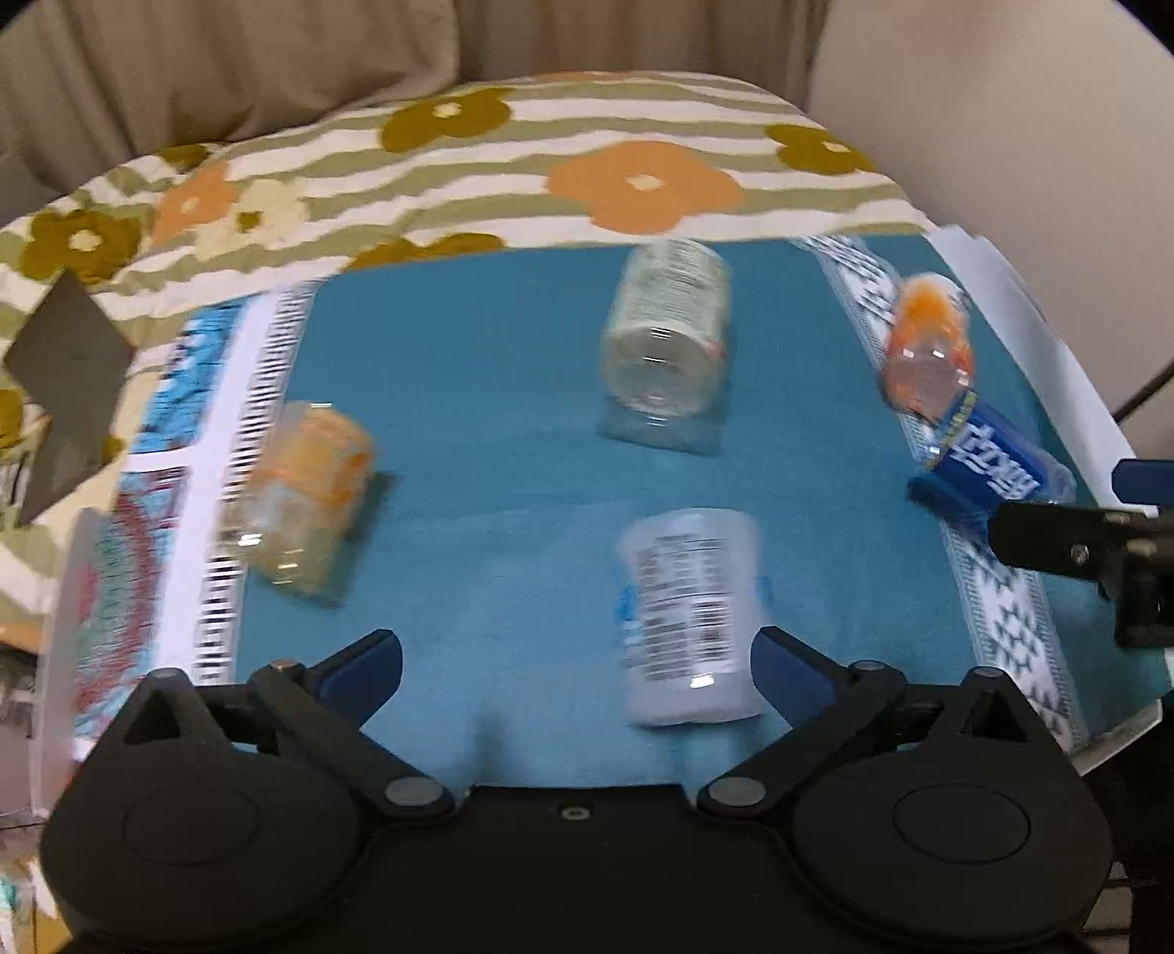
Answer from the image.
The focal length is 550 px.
the nutrition label at column 682, row 594 measured width = 3.3 cm.
the nutrition label at column 682, row 594 z-depth = 18.9 cm.
